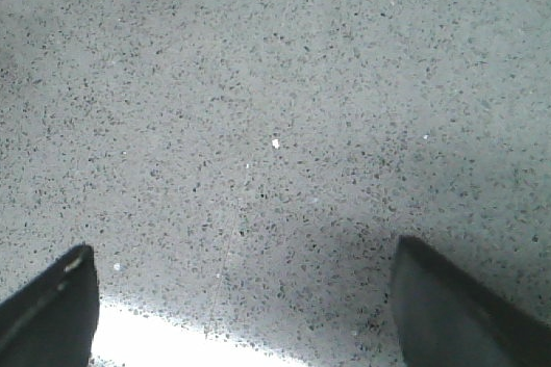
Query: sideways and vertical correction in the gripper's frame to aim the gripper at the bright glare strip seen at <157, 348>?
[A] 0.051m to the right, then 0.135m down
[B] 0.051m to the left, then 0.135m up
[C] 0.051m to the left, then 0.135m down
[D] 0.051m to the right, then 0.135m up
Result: [C] 0.051m to the left, then 0.135m down
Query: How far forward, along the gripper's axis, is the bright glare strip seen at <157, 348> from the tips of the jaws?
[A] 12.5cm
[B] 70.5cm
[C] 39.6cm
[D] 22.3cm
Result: [A] 12.5cm
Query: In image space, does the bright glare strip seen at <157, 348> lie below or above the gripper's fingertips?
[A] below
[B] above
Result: [A] below
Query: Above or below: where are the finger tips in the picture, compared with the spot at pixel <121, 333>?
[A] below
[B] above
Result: [B] above
